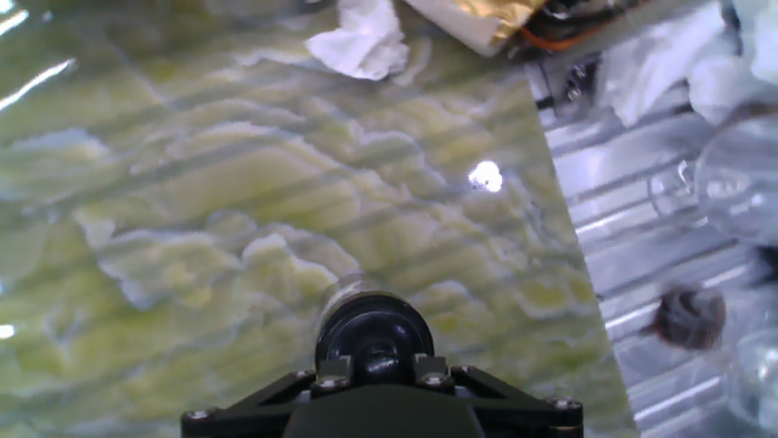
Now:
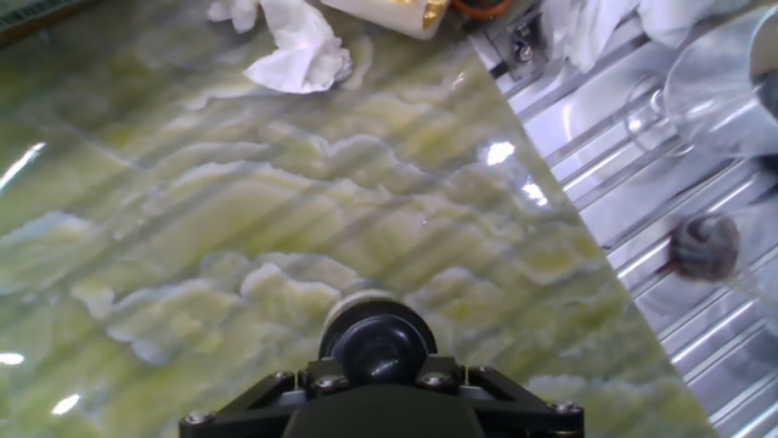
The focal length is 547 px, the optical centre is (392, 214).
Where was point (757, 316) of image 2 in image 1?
[722, 393]
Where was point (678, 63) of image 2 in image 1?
[719, 138]
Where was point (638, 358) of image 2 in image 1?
[604, 407]
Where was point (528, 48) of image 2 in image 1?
[577, 89]
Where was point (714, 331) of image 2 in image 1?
[678, 398]
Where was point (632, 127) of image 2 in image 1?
[655, 188]
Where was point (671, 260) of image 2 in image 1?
[657, 323]
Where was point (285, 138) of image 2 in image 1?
[323, 115]
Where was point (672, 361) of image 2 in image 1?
[635, 417]
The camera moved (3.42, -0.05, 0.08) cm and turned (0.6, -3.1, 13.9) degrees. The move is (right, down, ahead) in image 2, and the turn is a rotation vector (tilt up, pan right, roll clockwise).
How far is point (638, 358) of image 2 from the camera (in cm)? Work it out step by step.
Match in image 1: (604, 407)
Lens distortion: small
Without the rotation = (604, 407) rotated by (-0.6, 3.1, -13.9) degrees = (682, 356)
Parallax in x = 682 - 638 = 44 px
Pixels from centre = 682 - 392 = 290 px
Depth = (focal length * move right - pixels from centre * move ahead) / parallax = (547 * 3.42 - 290 * 0.08) / 44 = (1870.74 - 23.2) / 44 = 1847.54 / 44 = 42.0 cm
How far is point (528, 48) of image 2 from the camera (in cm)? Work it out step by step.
Match in image 1: (577, 89)
Lens distortion: small
Without the rotation = (577, 89) rotated by (-0.6, 3.1, -13.9) degrees = (574, 48)
Parallax in x = 574 - 528 = 46 px
Pixels from centre = 574 - 392 = 182 px
Depth = (focal length * move right - pixels from centre * move ahead) / parallax = (547 * 3.42 - 182 * 0.08) / 46 = (1870.74 - 14.56) / 46 = 1856.18 / 46 = 40.4 cm
